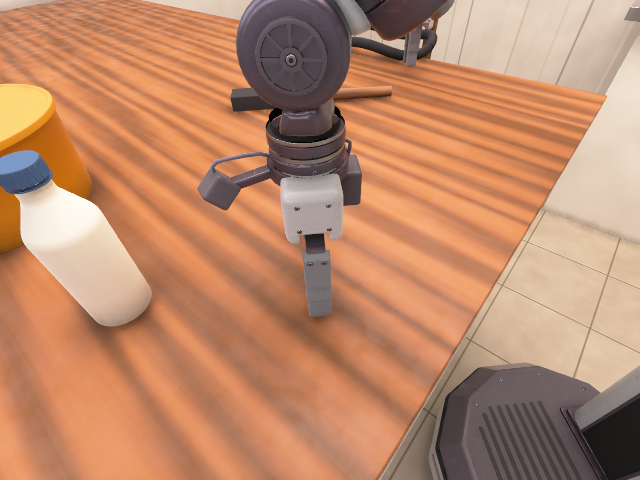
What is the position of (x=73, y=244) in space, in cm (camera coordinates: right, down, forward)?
(-19.8, 0.4, 27.5)

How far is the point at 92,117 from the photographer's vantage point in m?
0.707

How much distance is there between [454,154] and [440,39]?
7.078 feet

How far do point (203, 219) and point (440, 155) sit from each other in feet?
1.258

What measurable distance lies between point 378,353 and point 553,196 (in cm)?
182.3

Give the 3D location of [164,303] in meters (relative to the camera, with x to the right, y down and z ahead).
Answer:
(-0.169, 0.069, 0.373)

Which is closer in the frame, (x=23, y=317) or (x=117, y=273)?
(x=117, y=273)

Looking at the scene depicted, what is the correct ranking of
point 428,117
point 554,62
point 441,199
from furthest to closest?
point 554,62 → point 428,117 → point 441,199

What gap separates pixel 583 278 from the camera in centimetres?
147.6

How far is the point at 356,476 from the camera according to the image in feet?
0.839

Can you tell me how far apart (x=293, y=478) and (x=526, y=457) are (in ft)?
2.704

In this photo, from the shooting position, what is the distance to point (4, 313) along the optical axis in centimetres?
37.1

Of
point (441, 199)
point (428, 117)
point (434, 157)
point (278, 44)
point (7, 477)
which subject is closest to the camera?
point (278, 44)

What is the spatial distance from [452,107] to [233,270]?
54.6cm

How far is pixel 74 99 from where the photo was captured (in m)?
0.777

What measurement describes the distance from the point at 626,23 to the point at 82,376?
249.8 cm

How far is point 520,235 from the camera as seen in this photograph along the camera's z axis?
0.425 metres

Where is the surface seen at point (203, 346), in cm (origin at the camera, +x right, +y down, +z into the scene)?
(-11.4, 10.4, 33.5)

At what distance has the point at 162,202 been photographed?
19.61 inches

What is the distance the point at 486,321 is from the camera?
4.421 ft

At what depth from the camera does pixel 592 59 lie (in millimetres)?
1834

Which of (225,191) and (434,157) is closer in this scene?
(225,191)

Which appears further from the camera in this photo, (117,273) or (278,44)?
(117,273)
